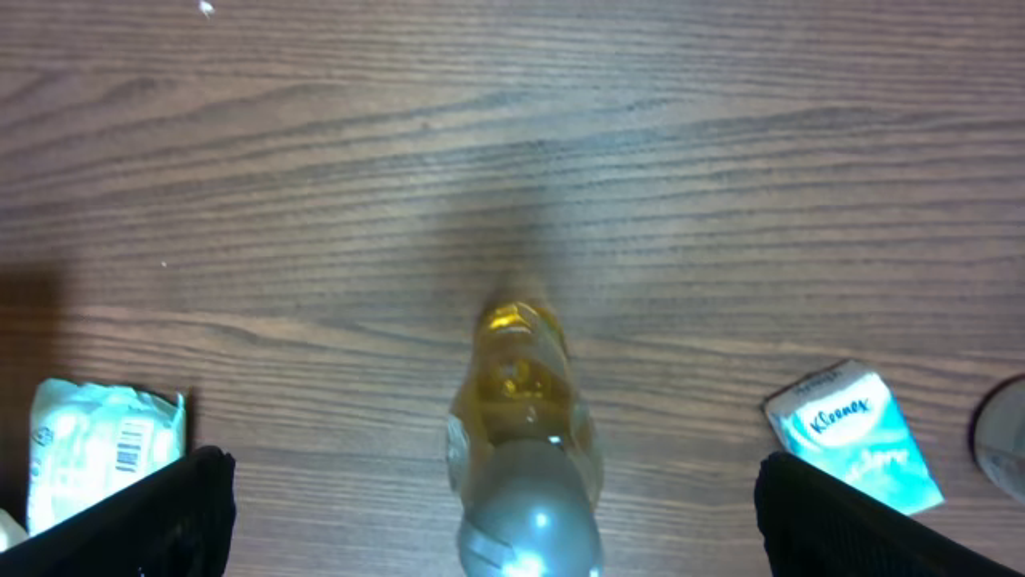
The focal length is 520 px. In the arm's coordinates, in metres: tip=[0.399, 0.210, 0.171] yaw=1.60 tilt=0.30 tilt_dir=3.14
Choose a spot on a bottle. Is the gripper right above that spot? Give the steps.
Bottle: pixel (524, 455)
Spot straight below the gripper: (505, 310)
Offset right in the image ≈ 0.005 m
Offset up in the image ≈ -0.008 m
Image right, in the arm's axes = (cos(yaw), sin(yaw)) = (cos(1.60), sin(1.60)) = (-0.029, 1.000)
Image up, in the arm's axes = (-sin(yaw), cos(yaw)) = (-1.000, -0.029)
Move = offset right × image right + offset up × image up = 0.005 × (-0.029, 1.000) + (-0.008) × (-1.000, -0.029) = (0.008, 0.005) m
New position = tip + move = (0.399, 0.210) + (0.008, 0.005) = (0.407, 0.215) m
Length of the move = √(0.008² + 0.005²) = 0.009 m
Lined up (within 0.02 m)? 0.009 < 0.02, so yes
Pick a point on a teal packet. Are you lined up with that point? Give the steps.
Teal packet: pixel (835, 415)
Spot straight below the gripper: (505, 310)
Offset right in the image ≈ 0.157 m
Offset up in the image ≈ -0.045 m
Image right, in the arm's axes = (cos(yaw), sin(yaw)) = (cos(1.60), sin(1.60)) = (-0.029, 1.000)
Image up, in the arm's axes = (-sin(yaw), cos(yaw)) = (-1.000, -0.029)
Move = offset right × image right + offset up × image up = 0.157 × (-0.029, 1.000) + (-0.045) × (-1.000, -0.029) = (0.040, 0.158) m
New position = tip + move = (0.399, 0.210) + (0.040, 0.158) = (0.439, 0.368) m
Length of the move = √(0.040² + 0.158²) = 0.163 m
Lined up (within 0.02 m)? 0.163 ≥ 0.02, so no
